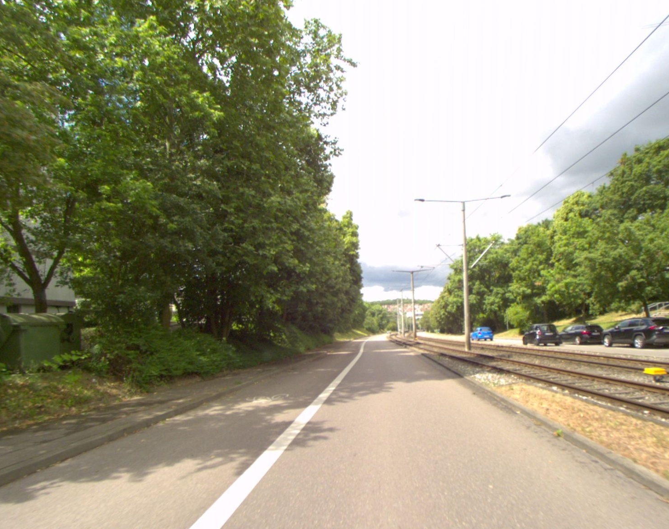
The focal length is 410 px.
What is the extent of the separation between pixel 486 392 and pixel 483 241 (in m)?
53.0

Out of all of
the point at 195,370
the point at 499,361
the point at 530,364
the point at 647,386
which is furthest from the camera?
the point at 499,361

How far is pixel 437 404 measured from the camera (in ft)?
27.5

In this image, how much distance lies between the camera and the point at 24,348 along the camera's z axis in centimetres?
936

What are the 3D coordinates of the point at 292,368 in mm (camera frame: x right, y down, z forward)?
(-1848, 4802, 18650)

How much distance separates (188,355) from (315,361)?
11.0m

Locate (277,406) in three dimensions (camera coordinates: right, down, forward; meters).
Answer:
(-1.32, 3.31, 9.43)

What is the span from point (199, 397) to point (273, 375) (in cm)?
512

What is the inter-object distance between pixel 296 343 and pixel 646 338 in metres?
22.4

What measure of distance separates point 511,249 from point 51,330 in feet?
185

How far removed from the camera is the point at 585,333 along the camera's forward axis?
2518 centimetres

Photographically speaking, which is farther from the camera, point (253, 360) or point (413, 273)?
point (413, 273)

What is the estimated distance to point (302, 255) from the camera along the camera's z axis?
19.7 metres

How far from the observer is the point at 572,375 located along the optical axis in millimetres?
11333

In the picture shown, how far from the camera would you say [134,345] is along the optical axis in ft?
36.5

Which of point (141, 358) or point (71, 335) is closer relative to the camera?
point (71, 335)

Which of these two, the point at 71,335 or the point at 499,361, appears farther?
the point at 499,361

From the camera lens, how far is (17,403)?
7.73 meters

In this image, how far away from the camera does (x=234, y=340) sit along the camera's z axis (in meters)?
21.3

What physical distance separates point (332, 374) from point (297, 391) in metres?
4.51

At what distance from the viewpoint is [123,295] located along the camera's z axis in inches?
421

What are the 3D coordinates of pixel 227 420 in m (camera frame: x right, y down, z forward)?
(-2.12, 3.13, 8.13)

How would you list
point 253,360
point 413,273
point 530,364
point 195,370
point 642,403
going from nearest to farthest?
point 642,403 < point 195,370 < point 530,364 < point 253,360 < point 413,273
